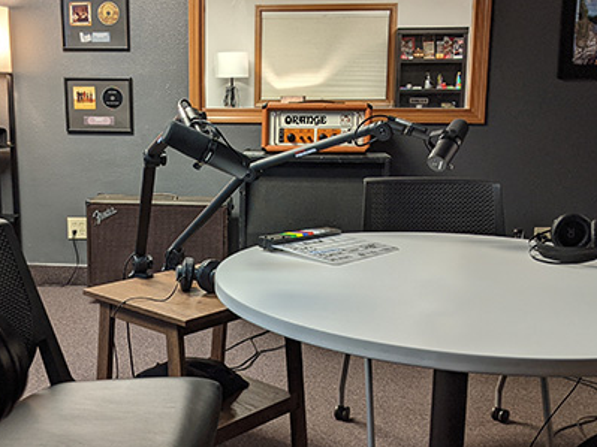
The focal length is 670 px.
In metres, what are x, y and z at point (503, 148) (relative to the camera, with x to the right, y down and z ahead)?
(1.04, -0.38, 3.55)

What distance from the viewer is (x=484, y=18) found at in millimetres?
3431

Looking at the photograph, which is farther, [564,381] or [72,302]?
[72,302]

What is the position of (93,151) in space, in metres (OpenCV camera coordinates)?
(-1.13, -0.40, 3.60)

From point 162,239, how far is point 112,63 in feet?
3.33

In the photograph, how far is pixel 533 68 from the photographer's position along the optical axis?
3.50 m

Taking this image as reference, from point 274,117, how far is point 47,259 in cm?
160

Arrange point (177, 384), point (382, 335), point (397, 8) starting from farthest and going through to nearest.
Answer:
point (397, 8), point (177, 384), point (382, 335)

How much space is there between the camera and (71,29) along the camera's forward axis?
11.4 feet

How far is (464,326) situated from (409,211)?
1.12m

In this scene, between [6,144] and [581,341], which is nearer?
[581,341]

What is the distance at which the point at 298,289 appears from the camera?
1.35 metres

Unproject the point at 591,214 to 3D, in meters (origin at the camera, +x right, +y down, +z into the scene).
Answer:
(1.49, -0.05, 3.59)

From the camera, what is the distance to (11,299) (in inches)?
50.6

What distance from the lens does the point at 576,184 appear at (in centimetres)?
357

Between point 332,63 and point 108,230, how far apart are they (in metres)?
1.76

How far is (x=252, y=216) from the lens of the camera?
3.07m

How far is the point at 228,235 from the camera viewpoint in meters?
3.37

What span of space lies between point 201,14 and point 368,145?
3.72 ft

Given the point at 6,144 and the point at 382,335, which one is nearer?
the point at 382,335

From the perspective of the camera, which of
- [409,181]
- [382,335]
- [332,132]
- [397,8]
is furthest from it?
[397,8]

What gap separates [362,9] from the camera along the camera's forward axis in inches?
154

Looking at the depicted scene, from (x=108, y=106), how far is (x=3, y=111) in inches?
23.4
